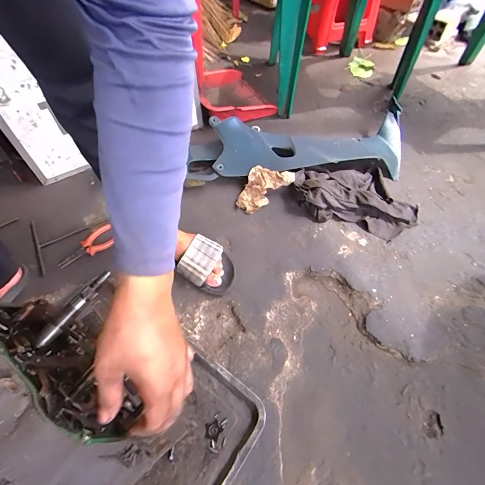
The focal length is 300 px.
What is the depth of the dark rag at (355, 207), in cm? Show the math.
Edges: (294, 180), (418, 214)
True size ≈ 35.8 cm
Size in the image = √((418 − 294)² + (214 − 180)²) = 129 px
Depth = focal length × true size / size in the image = 300 × 35.8 / 129 = 83.3 cm
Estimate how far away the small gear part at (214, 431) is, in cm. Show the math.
Edges: (215, 418), (215, 444)
True size ≈ 4.7 cm
Size in the image = 444 − 418 = 26 px
Depth = focal length × true size / size in the image = 300 × 4.7 / 26 = 54.2 cm
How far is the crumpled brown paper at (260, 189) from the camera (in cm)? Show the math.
Edges: (245, 212), (293, 172)
True size ≈ 18.0 cm
Size in the image = √((293 − 245)² + (212 − 172)²) = 62 px
Depth = focal length × true size / size in the image = 300 × 18.0 / 62 = 87.1 cm
